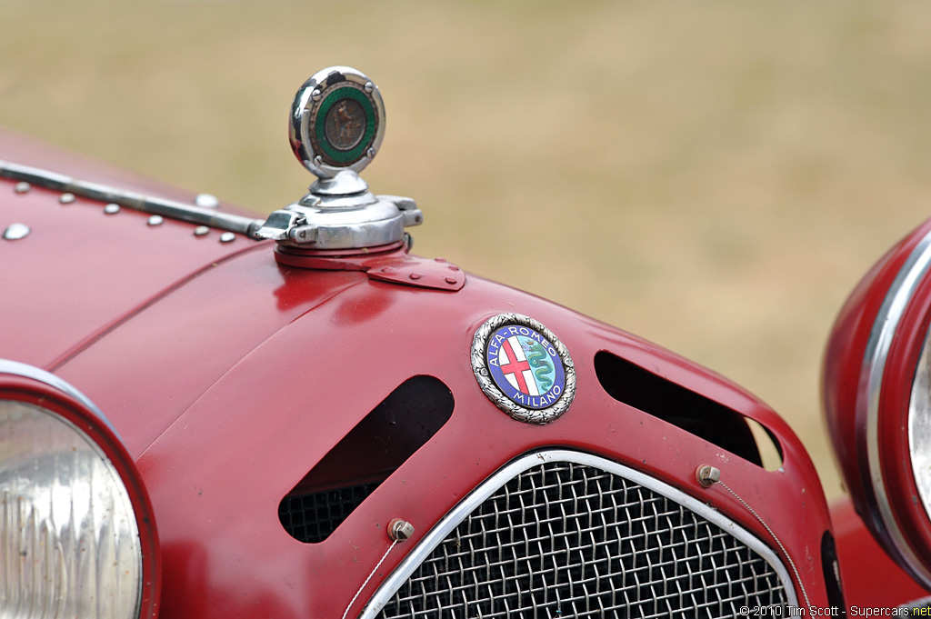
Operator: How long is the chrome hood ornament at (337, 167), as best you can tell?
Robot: About 5.1 inches, I think.
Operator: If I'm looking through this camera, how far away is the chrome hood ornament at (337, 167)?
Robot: 44.7 inches, roughly.
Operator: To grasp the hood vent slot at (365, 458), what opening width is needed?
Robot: Roughly 1.6 inches.
